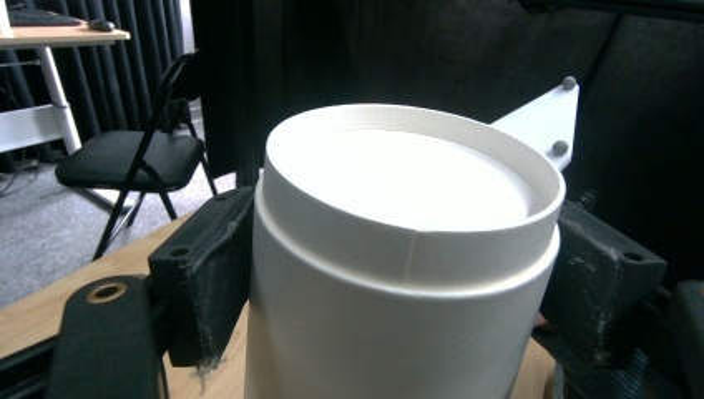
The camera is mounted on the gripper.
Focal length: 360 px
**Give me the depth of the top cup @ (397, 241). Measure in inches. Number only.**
2.2

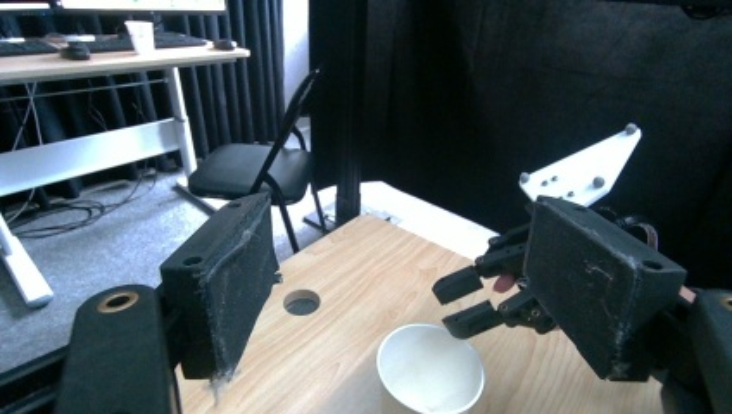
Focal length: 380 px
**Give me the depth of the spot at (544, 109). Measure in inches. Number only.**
46.3

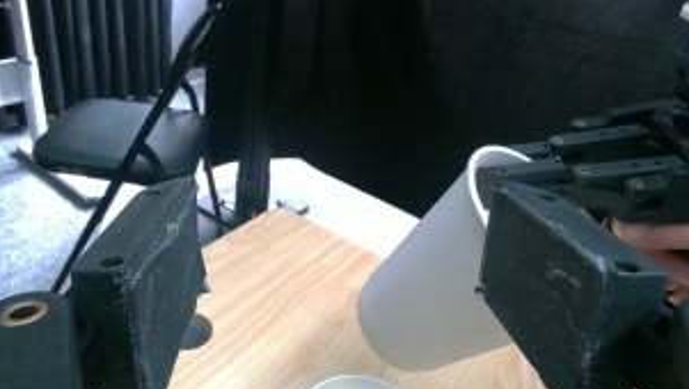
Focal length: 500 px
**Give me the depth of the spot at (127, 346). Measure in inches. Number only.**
2.8

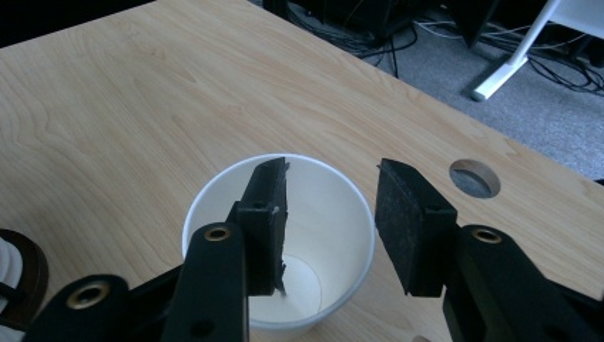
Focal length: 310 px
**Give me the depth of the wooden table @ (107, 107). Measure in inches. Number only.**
13.7

